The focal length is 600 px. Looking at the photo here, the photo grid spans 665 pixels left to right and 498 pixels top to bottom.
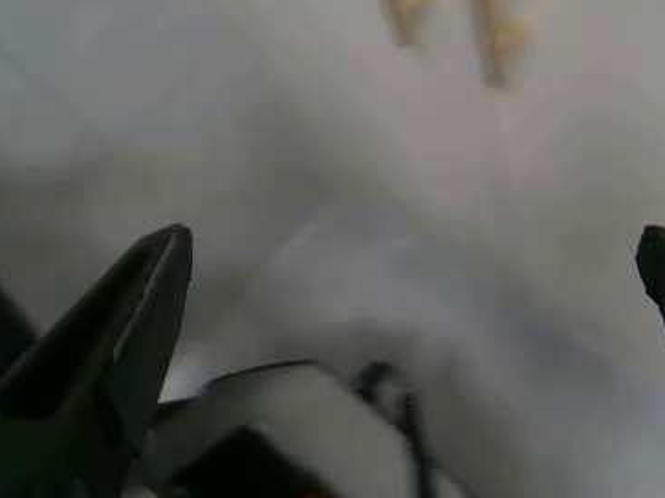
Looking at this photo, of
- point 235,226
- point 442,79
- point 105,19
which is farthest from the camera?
point 235,226

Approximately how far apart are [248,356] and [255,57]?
19.16 inches

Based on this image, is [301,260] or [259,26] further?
[301,260]

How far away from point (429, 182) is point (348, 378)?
356 millimetres

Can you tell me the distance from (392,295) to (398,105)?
0.425 m

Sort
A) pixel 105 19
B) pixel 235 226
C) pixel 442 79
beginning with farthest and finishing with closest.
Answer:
pixel 235 226 > pixel 105 19 > pixel 442 79

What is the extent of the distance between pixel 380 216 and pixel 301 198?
0.142 meters

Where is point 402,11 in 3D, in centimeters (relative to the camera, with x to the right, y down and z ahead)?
(4.9, -16.4, 41.4)

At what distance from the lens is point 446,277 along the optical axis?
960 millimetres

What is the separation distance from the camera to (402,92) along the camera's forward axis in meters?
0.587

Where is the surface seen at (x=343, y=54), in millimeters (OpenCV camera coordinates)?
(12, -195, 604)

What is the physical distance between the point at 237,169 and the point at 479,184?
42.1 cm

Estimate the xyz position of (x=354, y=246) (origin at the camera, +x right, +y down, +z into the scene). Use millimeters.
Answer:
(40, -5, 1051)

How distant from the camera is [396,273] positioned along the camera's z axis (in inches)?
39.25

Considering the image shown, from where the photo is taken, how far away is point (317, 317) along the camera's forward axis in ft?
3.323

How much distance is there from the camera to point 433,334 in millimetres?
924

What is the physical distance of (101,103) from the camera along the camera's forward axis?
2.449 feet

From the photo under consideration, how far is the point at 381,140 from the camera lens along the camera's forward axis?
754mm

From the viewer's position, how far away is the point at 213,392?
2.744 ft

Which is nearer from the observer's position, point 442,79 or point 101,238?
point 442,79

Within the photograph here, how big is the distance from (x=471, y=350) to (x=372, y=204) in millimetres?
330

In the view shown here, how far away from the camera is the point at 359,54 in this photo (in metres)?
0.577

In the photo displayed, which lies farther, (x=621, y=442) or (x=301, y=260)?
(x=301, y=260)
